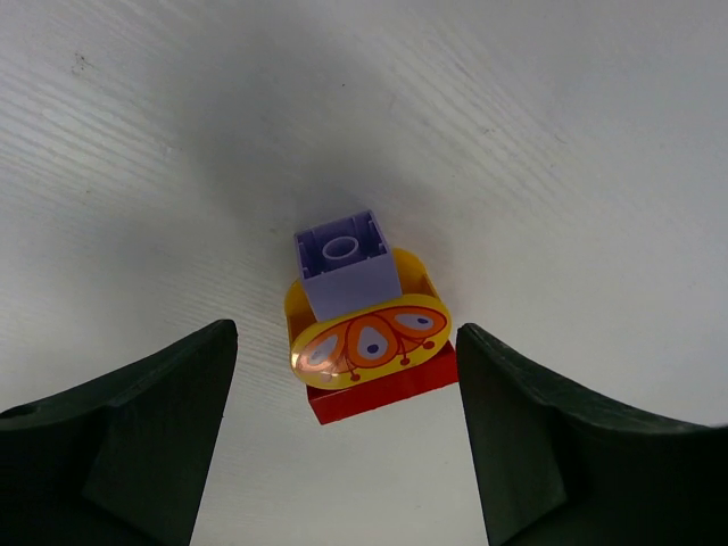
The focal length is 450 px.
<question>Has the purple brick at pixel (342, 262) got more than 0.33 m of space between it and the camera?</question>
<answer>nope</answer>
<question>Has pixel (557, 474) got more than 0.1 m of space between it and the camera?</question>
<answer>nope</answer>
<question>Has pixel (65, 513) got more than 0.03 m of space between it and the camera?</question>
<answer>yep</answer>
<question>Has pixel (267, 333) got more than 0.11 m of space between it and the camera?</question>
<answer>yep</answer>
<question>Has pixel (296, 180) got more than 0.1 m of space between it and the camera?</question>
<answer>yep</answer>
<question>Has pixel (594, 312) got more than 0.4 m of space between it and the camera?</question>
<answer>nope</answer>
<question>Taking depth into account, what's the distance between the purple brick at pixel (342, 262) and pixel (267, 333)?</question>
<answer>0.06 m</answer>
